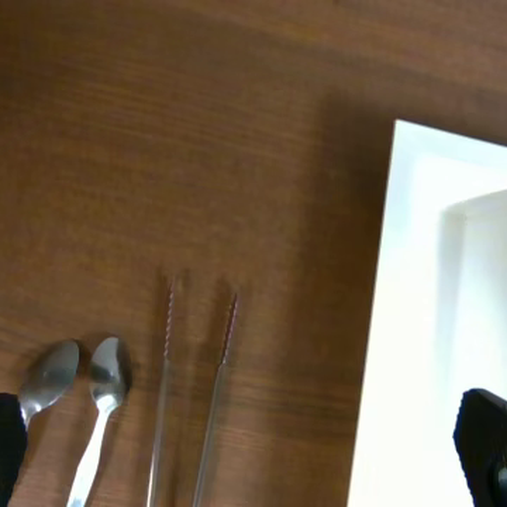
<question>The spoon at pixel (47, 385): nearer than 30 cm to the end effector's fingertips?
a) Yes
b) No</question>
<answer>a</answer>
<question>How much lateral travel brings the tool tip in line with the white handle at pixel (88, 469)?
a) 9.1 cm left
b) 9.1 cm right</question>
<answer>a</answer>
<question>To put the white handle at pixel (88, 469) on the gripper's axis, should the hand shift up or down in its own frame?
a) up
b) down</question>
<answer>b</answer>
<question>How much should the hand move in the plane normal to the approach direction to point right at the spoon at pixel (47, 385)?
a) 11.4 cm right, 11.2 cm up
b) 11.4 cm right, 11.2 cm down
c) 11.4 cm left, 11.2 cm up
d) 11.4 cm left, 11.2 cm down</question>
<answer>d</answer>
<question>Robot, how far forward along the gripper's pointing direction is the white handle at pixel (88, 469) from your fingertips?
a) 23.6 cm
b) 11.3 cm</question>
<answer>b</answer>
